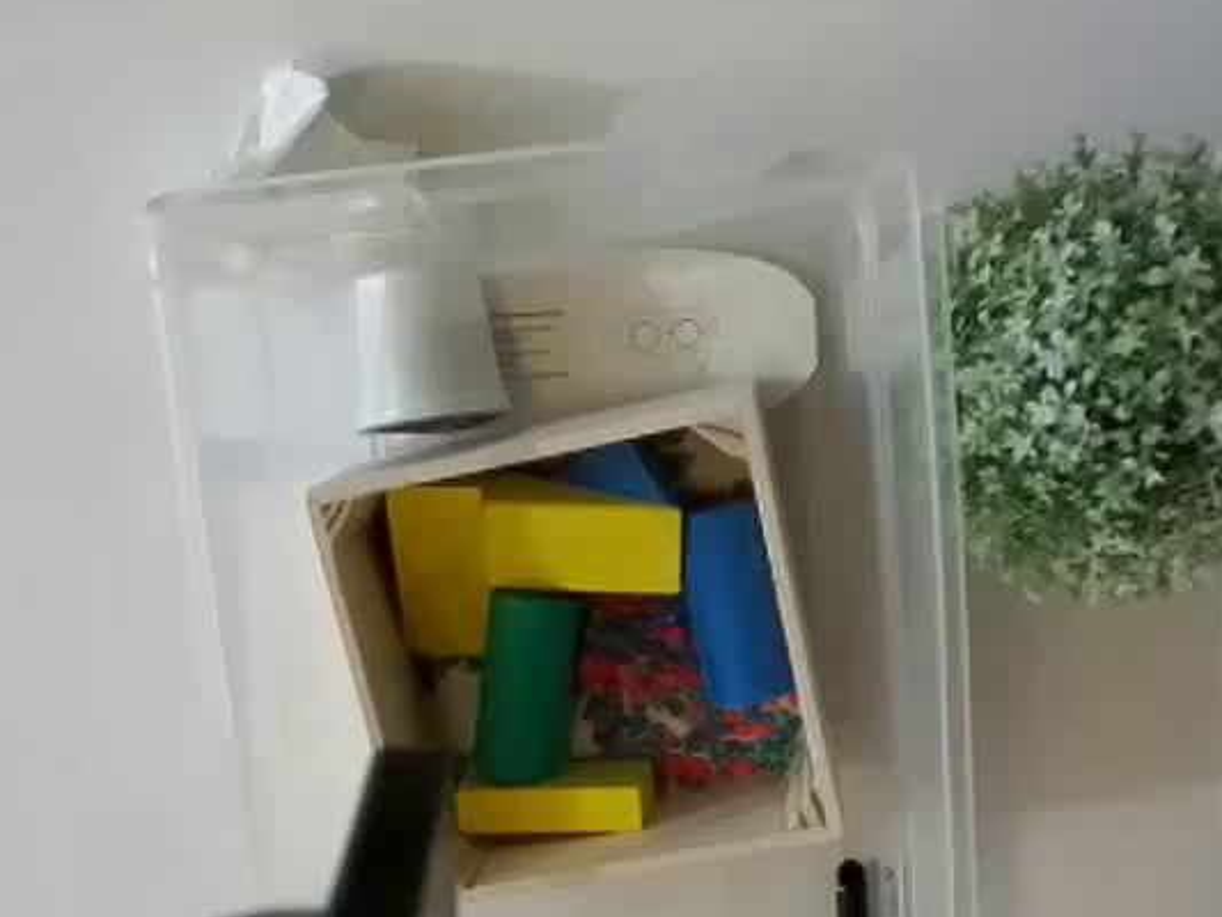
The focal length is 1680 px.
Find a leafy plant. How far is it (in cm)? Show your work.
Pixel: (1154, 283)
Edges: (1136, 140), (1173, 588)
Apparent size = √((1173 - 1136)² + (588 - 140)²) = 450 px
Actual size ≈ 11.6 cm
Depth = focal length · actual size / apparent size = 1680 · 11.6 / 450 = 43.3 cm
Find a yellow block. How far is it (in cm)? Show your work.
Pixel: (583, 539)
Edges: (485, 530), (680, 540)
Apparent size = √((680 - 485)² + (540 - 530)²) = 195 px
Actual size ≈ 5.9 cm
Depth = focal length · actual size / apparent size = 1680 · 5.9 / 195 = 50.8 cm
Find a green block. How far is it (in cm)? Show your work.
Pixel: (533, 620)
Edges: (518, 785), (538, 593)
Apparent size = √((538 - 518)² + (785 - 593)²) = 193 px
Actual size ≈ 6.2 cm
Depth = focal length · actual size / apparent size = 1680 · 6.2 / 193 = 54.0 cm
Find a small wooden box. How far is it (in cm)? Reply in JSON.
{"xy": [716, 821], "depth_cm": 51.6}
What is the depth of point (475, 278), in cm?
51.2
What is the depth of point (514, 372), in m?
0.54
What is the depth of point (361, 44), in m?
0.52
